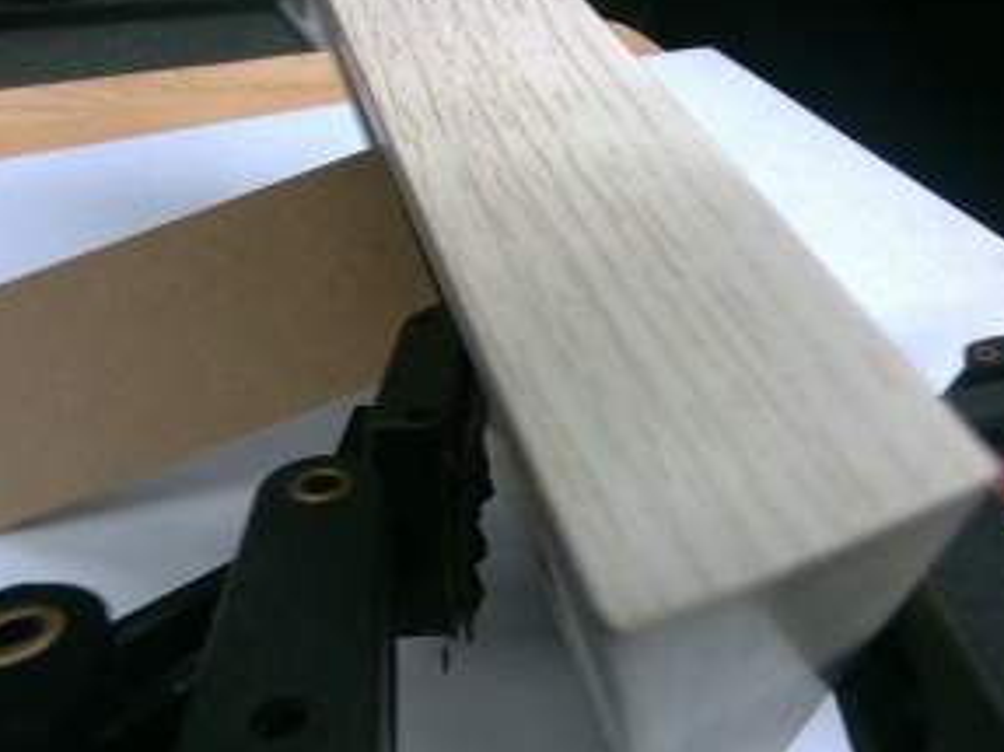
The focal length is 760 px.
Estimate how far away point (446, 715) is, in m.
0.20
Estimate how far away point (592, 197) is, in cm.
6.6
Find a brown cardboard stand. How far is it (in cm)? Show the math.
Position in the image: (29, 396)
Edges: (95, 254), (170, 461)
Span in pixels = √((170 - 95)² + (461 - 254)²) = 220 px
Real span ≈ 5.7 cm
Distance = focal length × real span / span in pixels = 760 × 5.7 / 220 = 19.7 cm
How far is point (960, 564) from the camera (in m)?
0.06
